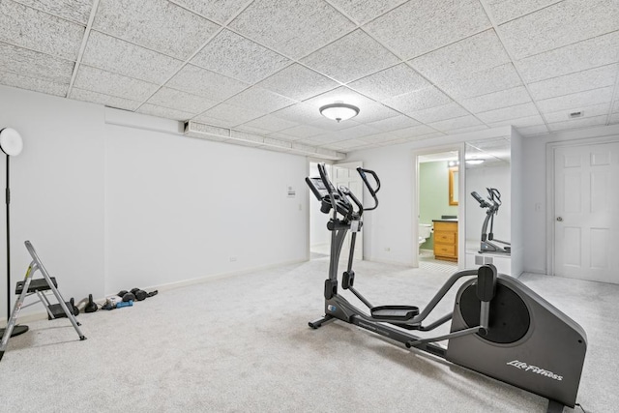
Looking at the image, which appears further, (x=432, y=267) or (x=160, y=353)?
(x=432, y=267)

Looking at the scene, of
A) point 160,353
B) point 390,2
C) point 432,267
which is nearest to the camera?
point 390,2

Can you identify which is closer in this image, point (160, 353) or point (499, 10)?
point (499, 10)

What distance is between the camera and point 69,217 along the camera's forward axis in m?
3.28

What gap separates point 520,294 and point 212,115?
3.75m

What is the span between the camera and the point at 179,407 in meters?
1.73

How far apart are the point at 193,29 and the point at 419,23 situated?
1.48m

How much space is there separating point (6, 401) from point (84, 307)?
1.63 m

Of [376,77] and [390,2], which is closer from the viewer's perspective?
[390,2]

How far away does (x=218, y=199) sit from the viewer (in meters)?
4.78

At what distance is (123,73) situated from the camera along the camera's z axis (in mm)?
2625

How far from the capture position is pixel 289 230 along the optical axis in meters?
5.89

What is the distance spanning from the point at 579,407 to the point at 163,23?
346 cm

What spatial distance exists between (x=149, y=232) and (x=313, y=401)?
129 inches

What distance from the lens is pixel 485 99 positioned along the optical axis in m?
3.26

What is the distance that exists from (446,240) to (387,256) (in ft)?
4.73

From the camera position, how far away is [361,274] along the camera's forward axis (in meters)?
4.98

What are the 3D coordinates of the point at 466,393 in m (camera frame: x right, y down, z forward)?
(0.99, 1.17, 1.85)

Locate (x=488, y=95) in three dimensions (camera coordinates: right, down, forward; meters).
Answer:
(1.91, -1.19, 3.14)

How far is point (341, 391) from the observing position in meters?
1.88

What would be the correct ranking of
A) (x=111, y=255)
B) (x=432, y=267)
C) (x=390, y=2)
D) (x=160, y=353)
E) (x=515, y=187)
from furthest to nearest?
(x=432, y=267)
(x=515, y=187)
(x=111, y=255)
(x=160, y=353)
(x=390, y=2)

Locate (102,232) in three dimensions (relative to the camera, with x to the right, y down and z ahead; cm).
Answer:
(-248, 31, 351)

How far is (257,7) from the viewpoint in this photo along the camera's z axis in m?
1.74
